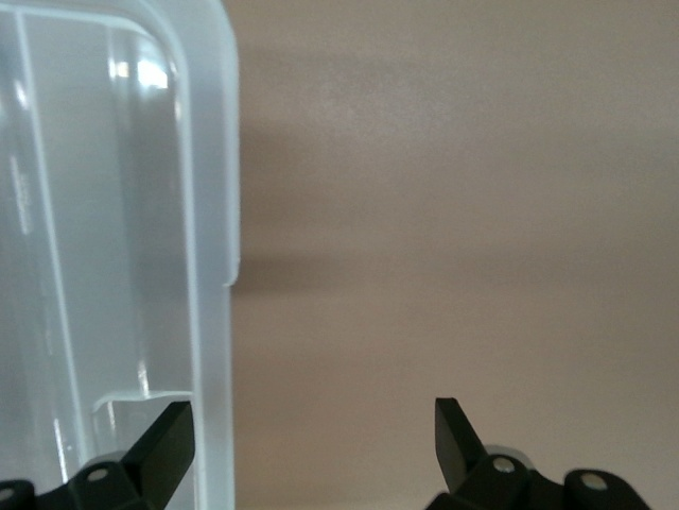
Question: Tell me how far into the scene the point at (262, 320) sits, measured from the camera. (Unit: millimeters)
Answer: Depth: 344mm.

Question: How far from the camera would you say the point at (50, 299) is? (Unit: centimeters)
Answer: 23.5cm or so.

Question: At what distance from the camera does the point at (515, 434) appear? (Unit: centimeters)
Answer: Close to 41.4cm.

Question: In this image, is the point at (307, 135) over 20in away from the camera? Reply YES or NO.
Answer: NO

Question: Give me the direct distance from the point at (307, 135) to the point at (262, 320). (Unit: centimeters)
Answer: Just about 15.4cm.

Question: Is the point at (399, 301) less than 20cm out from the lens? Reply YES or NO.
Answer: NO

